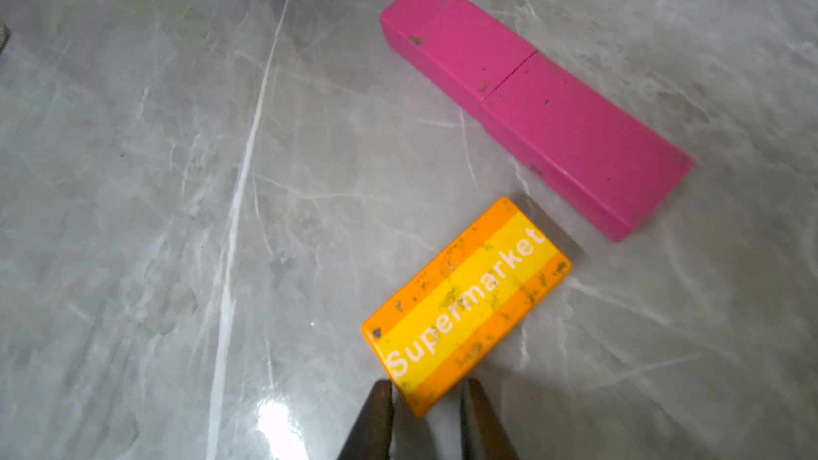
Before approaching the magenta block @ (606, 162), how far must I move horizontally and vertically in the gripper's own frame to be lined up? 53 mm to the right; 54 mm up
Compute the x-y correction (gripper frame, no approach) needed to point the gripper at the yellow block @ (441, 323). 3 mm to the right; 19 mm up
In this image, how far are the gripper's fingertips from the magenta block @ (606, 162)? about 83 mm
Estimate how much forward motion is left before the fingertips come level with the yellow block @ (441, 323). about 8 mm
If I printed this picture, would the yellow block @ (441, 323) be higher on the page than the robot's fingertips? yes
